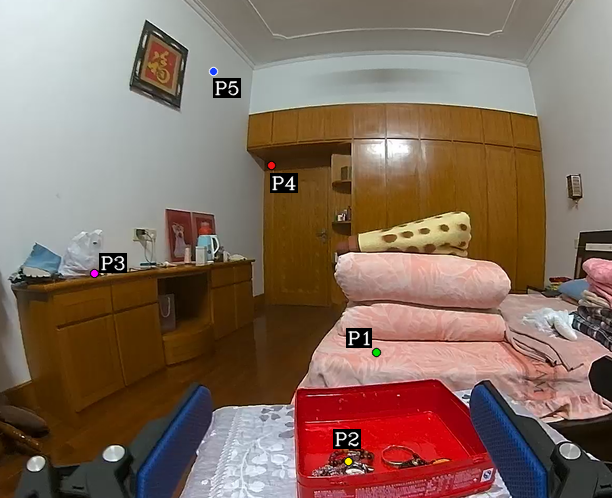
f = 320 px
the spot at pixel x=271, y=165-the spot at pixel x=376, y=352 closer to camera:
spot at pixel x=376, y=352
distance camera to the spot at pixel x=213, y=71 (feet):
9.9
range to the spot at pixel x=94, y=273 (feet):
4.7
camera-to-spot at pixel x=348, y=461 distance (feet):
1.1
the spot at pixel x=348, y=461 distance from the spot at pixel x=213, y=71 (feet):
11.9
